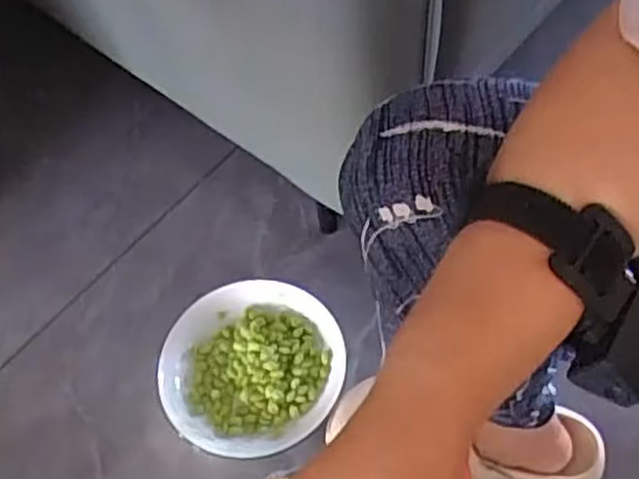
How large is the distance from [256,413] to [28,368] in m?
0.246

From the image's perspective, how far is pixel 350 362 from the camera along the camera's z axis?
79.0 cm

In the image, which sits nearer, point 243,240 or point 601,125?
point 601,125

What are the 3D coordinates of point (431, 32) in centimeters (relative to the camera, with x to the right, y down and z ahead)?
(9.3, -17.1, 61.2)

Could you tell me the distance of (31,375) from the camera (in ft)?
2.574

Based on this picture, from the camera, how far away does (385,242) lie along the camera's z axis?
385 mm

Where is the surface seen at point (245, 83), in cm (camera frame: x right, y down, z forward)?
(-6.5, -14.0, 67.3)

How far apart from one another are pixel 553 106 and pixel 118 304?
0.618 m

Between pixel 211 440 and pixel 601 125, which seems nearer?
pixel 601 125

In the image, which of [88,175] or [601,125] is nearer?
[601,125]

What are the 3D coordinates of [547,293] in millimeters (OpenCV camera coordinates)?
(90, 21, 287)

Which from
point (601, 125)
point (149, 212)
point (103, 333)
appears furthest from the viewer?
point (149, 212)

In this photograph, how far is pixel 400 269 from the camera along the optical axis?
1.274 ft

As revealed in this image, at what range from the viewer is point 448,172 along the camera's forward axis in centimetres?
36.2

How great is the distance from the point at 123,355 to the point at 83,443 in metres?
0.094

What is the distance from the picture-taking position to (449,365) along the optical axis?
26.4 centimetres

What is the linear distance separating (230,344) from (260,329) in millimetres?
34

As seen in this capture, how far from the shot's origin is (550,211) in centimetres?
29.7

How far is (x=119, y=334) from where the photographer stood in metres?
0.809

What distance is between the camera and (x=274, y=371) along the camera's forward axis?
747mm

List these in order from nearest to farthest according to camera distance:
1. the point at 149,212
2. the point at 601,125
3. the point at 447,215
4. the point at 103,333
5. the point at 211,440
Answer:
the point at 601,125, the point at 447,215, the point at 211,440, the point at 103,333, the point at 149,212

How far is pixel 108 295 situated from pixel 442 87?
1.827 feet

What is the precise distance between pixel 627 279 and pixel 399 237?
11.3 cm
